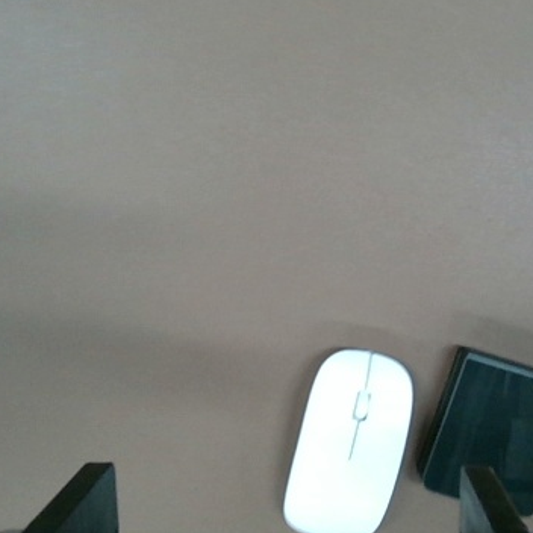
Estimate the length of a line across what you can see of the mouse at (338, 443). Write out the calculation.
Real size ≈ 5.6 cm
Edge pixels: (300, 434), (402, 459)
Apparent size = √((402 − 300)² + (459 − 434)²) = 105 px
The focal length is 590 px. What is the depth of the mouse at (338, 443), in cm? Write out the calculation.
Distance = focal length × real size / apparent size = 590 × 5.6 / 105 = 31.5 cm
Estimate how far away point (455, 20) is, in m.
0.309
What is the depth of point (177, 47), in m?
0.307
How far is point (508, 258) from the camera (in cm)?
32.7
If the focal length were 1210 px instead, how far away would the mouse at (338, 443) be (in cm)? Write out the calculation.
Distance = focal length × real size / apparent size = 1210 × 5.6 / 105 = 64.5 cm
